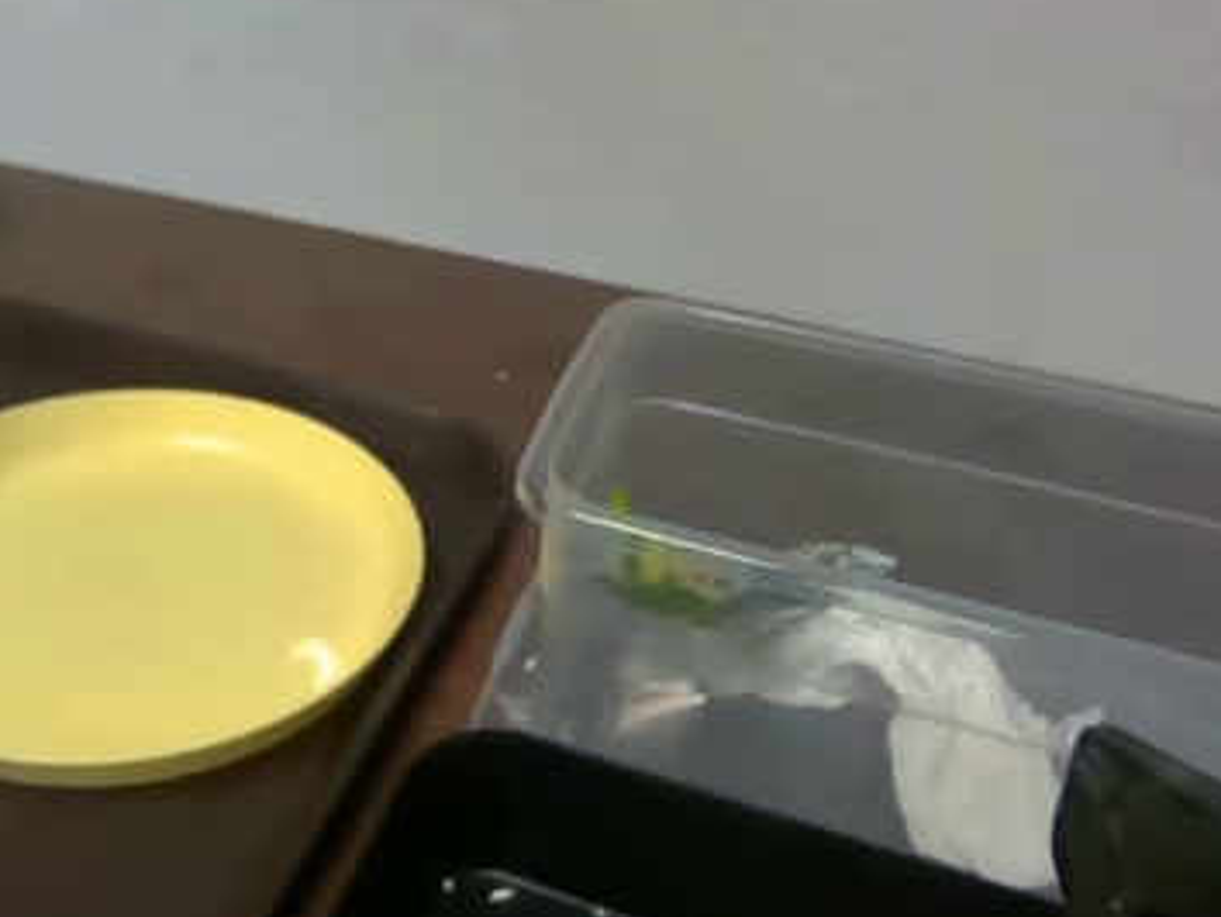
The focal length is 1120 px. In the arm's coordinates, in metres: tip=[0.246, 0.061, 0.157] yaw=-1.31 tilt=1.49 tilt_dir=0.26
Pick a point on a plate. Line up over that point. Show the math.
Plate: pixel (112, 587)
Going straight down, the gripper lands: below the image
Gap right in the image ≈ -0.110 m
Gap up in the image ≈ 0.222 m
Image right, in the arm's axes = (cos(yaw), sin(yaw)) = (cos(-1.31), sin(-1.31)) = (0.258, -0.966)
Image up, in the arm's axes = (-sin(yaw), cos(yaw)) = (0.966, 0.258)
Move = gap right · image right + gap up · image up = -0.110 · (0.258, -0.966) + 0.222 · (0.966, 0.258) = (0.186, 0.164) m
Target = tip + move = (0.246, 0.061) + (0.186, 0.164) = (0.432, 0.225) m
Distance to move = √(0.186² + 0.164²) = 0.248 m
Lined up already (within 0.02 m)? 0.248 ≥ 0.02, so no
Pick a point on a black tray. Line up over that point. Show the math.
Black tray: pixel (529, 815)
Going straight down, the gripper lands: below the image
Gap right in the image ≈ 0.021 m
Gap up in the image ≈ 0.129 m
Image right, in the arm's axes = (cos(yaw), sin(yaw)) = (cos(-1.31), sin(-1.31)) = (0.258, -0.966)
Image up, in the arm's axes = (-sin(yaw), cos(yaw)) = (0.966, 0.258)
Move = gap right · image right + gap up · image up = 0.021 · (0.258, -0.966) + 0.129 · (0.966, 0.258) = (0.130, 0.013) m
Target = tip + move = (0.246, 0.061) + (0.130, 0.013) = (0.376, 0.074) m
Distance to move = √(0.130² + 0.013²) = 0.131 m
Lined up already (within 0.02 m)? 0.131 ≥ 0.02, so no
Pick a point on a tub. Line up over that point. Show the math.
Tub: pixel (1046, 470)
Going straight down, the gripper lands: below the image
Gap right in the image ≈ 0.178 m
Gap up in the image ≈ 0.229 m
Image right, in the arm's axes = (cos(yaw), sin(yaw)) = (cos(-1.31), sin(-1.31)) = (0.258, -0.966)
Image up, in the arm's axes = (-sin(yaw), cos(yaw)) = (0.966, 0.258)
Move = gap right · image right + gap up · image up = 0.178 · (0.258, -0.966) + 0.229 · (0.966, 0.258) = (0.267, -0.113) m
Target = tip + move = (0.246, 0.061) + (0.267, -0.113) = (0.513, -0.052) m
Distance to move = √(0.267² + (-0.113)²) = 0.290 m
Lined up already (within 0.02 m)? 0.290 ≥ 0.02, so no
